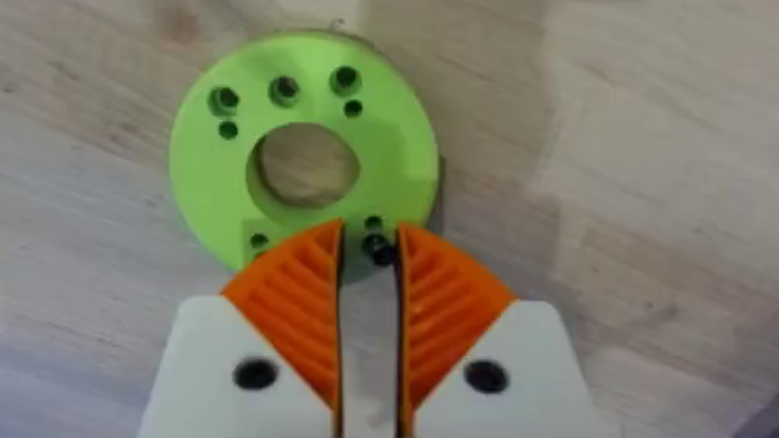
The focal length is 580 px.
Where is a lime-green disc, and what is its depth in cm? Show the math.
Location: (305, 76)
Edges: (171, 146), (436, 156)
Apparent size = √((436 - 171)² + (156 - 146)²) = 265 px
True size ≈ 8.6 cm
Depth = focal length · true size / apparent size = 580 · 8.6 / 265 = 18.8 cm
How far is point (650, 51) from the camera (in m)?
0.194
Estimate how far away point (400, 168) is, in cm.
19.1
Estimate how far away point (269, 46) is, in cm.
17.5
